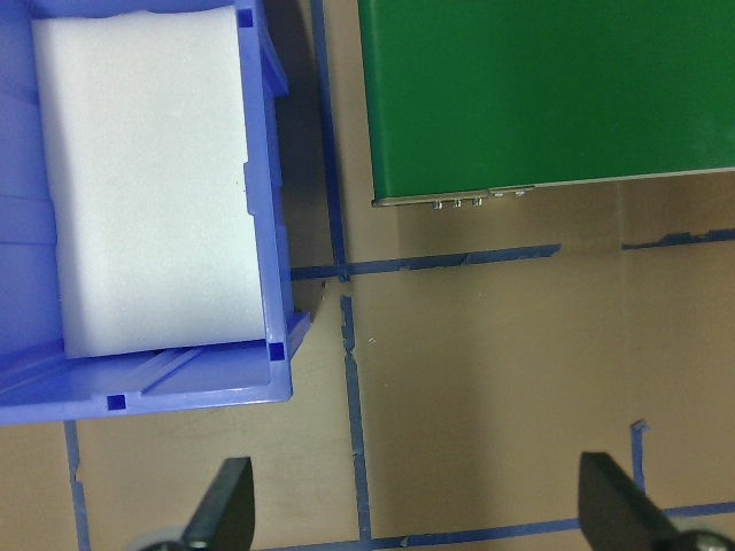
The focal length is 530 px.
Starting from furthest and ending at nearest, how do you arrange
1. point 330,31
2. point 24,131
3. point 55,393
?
point 330,31
point 24,131
point 55,393

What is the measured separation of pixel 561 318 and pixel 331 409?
0.206 meters

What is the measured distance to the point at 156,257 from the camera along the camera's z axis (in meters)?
0.403

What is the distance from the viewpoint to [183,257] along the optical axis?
0.403m

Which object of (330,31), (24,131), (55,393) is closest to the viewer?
(55,393)

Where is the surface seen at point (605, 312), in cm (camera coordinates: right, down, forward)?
(19.4, 3.0, 44.2)

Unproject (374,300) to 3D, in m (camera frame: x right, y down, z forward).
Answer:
(0.002, 0.020, 0.440)

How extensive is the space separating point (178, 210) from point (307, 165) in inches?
4.19

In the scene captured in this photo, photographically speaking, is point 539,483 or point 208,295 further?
point 539,483

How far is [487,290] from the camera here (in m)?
0.440

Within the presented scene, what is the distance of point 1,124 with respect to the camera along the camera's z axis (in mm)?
356

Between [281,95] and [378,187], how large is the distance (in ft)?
0.416

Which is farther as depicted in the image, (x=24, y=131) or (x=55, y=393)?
(x=24, y=131)

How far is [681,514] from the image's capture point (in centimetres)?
45.2

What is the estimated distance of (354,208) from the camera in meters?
0.435

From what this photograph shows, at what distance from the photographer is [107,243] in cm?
40.2

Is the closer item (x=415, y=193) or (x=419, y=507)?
(x=415, y=193)

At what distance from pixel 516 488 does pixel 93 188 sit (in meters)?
0.416

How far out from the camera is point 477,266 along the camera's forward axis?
439mm

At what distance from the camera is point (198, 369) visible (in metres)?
0.358

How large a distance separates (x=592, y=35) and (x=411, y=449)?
34.2 cm

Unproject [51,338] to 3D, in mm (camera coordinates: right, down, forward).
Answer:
(-236, 46, 390)
